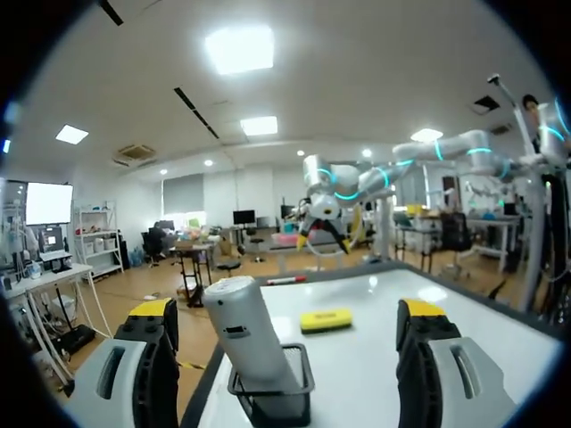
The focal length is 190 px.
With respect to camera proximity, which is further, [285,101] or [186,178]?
[186,178]

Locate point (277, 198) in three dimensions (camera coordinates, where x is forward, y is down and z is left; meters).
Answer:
(5.216, -0.618, 0.355)

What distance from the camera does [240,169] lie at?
509.7cm

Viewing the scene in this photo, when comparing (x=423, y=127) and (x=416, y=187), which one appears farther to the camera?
(x=416, y=187)

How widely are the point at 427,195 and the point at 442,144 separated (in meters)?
5.17

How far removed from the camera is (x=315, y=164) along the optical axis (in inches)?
26.82

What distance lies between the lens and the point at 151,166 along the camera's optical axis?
353.5cm

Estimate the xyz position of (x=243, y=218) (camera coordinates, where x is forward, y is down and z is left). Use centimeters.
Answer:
(479.5, -4.6, 120.7)

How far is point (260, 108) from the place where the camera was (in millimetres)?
2468

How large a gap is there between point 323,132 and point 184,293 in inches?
147.90

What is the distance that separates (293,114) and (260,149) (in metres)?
1.41

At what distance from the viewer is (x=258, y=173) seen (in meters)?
5.15

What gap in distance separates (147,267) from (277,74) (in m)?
4.87

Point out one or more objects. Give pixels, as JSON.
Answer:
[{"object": "probe", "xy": [242, 330]}]

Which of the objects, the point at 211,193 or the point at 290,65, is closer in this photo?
the point at 290,65

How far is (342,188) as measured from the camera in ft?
2.22

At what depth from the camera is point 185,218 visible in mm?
4939

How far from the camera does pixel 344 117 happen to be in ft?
9.45
